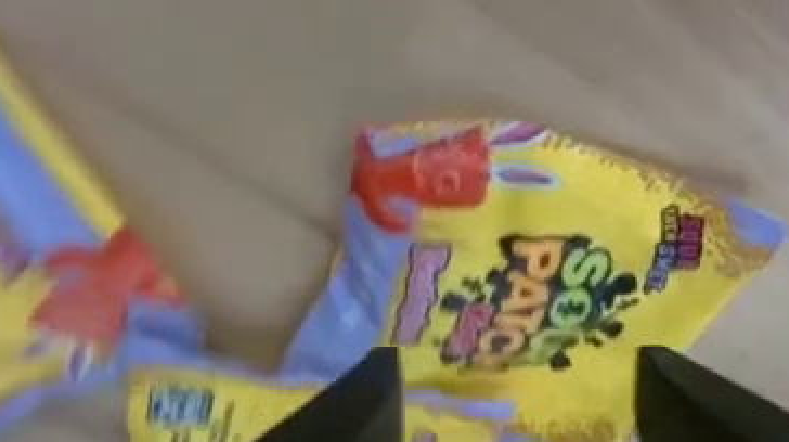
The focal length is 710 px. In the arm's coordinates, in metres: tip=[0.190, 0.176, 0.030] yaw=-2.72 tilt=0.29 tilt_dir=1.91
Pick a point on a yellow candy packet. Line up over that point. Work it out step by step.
Yellow candy packet: pixel (540, 256)
Going straight down, the gripper lands at: (534, 261)
Error right in the image ≈ 0.001 m
Error up in the image ≈ 0.001 m
Image right, in the arm's axes = (cos(yaw), sin(yaw)) = (cos(-2.72), sin(-2.72)) = (-0.912, -0.409)
Image up, in the arm's axes = (-sin(yaw), cos(yaw)) = (0.409, -0.912)
Move = error right × image right + error up × image up = 0.001 × (-0.912, -0.409) + 0.001 × (0.409, -0.912) = (-0.001, -0.001) m
New position = tip + move = (0.190, 0.176) + (-0.001, -0.001) = (0.189, 0.175) m
Length of the move = √((-0.001)² + (-0.001)²) = 0.001 m
Lined up before the move (within 0.02 m)? 0.001 < 0.02, so yes
